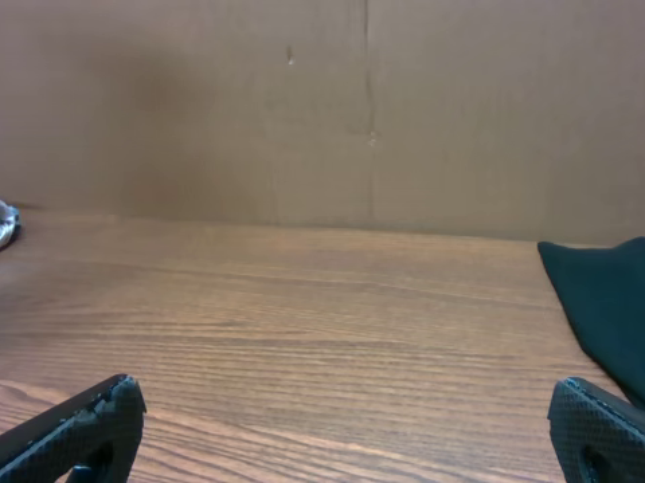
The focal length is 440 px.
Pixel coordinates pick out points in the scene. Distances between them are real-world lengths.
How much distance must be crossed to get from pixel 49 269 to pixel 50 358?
21.4 cm

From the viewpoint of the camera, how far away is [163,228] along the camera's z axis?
697mm

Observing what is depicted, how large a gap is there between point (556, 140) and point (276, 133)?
0.372 m

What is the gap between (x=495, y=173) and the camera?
57.0 centimetres

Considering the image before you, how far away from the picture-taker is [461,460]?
0.947 ft

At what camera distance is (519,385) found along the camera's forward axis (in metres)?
0.347

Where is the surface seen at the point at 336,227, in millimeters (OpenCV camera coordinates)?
(23, -22, 666)

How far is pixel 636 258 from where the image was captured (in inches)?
19.41

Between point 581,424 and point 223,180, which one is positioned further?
point 223,180

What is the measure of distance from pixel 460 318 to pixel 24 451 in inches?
16.43

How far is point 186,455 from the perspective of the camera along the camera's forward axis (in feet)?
1.019

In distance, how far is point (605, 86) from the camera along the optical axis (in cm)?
49.2

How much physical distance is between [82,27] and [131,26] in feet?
0.253

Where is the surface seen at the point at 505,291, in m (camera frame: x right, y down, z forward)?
(0.205, 0.056, 0.476)

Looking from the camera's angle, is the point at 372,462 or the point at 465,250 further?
the point at 465,250

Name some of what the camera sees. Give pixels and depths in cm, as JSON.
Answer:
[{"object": "brown cardboard wall", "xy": [323, 108], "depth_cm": 58.7}]

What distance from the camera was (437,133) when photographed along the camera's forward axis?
56.6cm

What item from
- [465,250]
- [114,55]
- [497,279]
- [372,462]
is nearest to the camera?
[372,462]
